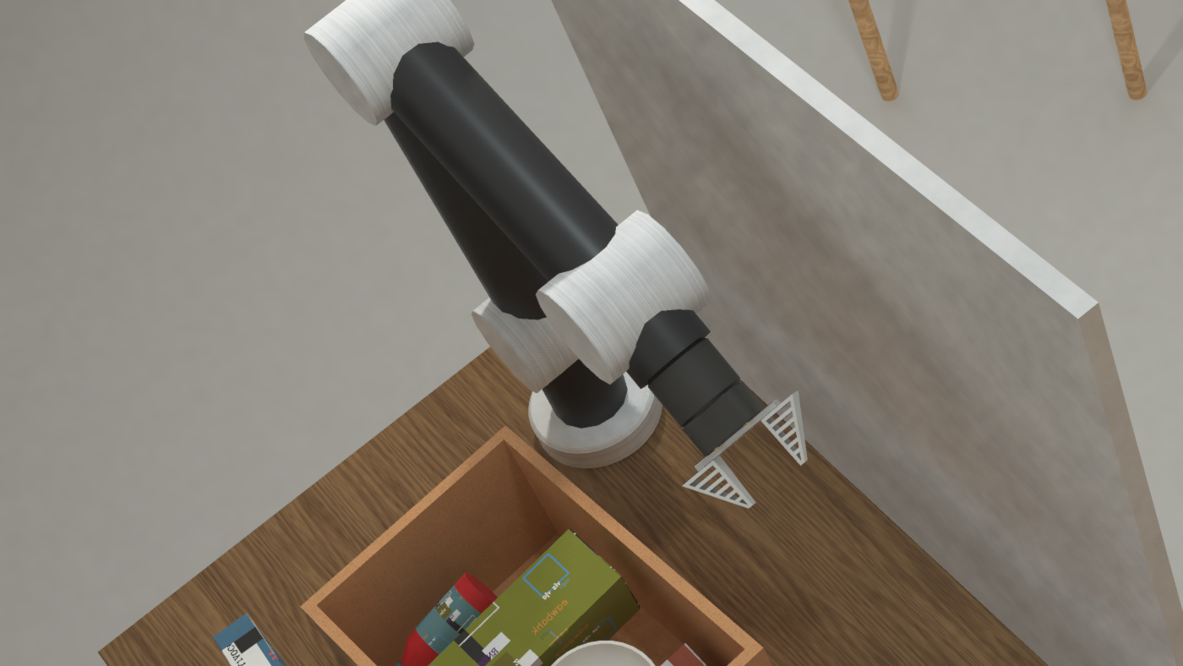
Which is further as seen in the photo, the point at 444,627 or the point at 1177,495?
the point at 1177,495

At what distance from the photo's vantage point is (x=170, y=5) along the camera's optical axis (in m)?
4.884

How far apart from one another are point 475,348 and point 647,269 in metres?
1.870

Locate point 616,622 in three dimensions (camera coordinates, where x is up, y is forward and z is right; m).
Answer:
(-0.266, 2.549, 0.023)

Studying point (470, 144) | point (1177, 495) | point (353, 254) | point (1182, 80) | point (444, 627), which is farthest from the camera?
point (353, 254)

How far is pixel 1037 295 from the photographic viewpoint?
207.4cm

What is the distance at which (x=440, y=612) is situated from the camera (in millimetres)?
2611

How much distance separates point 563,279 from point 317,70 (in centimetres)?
239.1

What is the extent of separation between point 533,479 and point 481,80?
1.431 ft

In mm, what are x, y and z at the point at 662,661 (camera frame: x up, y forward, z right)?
(-312, 2634, 67)

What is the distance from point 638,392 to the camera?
2.796 meters

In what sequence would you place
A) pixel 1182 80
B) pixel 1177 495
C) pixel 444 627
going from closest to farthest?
pixel 444 627 → pixel 1177 495 → pixel 1182 80

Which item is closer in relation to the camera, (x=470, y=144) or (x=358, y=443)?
(x=470, y=144)

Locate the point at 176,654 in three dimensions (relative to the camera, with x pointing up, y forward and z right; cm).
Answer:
(-32.8, 282.2, -42.3)

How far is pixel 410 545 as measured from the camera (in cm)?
262.8

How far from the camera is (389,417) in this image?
4.158 metres

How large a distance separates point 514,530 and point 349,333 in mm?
1610

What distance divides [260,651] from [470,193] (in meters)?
0.494

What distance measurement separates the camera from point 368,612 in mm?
2640

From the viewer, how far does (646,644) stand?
2651 millimetres

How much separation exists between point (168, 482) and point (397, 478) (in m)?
1.419

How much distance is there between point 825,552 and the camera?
2.655 metres
